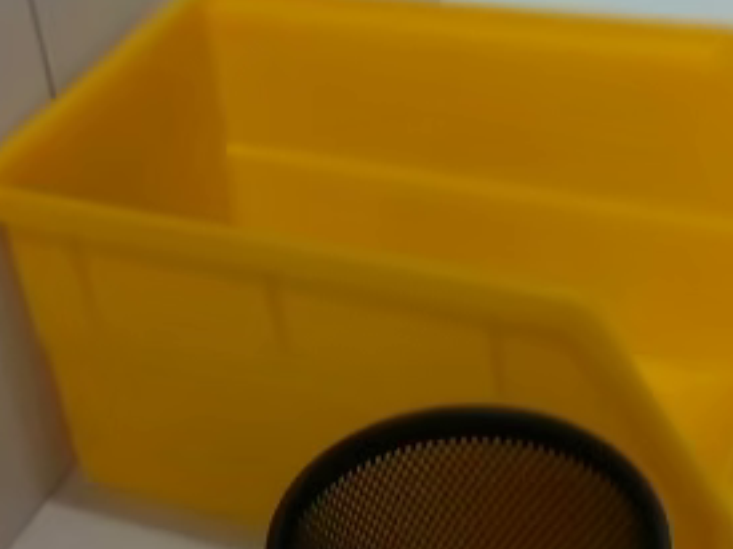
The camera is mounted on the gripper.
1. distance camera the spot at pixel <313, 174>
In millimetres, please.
557 mm
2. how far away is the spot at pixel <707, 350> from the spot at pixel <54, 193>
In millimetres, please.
212 mm
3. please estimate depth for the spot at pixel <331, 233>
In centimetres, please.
56.5 cm
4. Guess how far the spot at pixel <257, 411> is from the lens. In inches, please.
17.9 in
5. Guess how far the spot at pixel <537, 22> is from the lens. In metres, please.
0.501 m
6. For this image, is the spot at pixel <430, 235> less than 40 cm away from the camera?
no
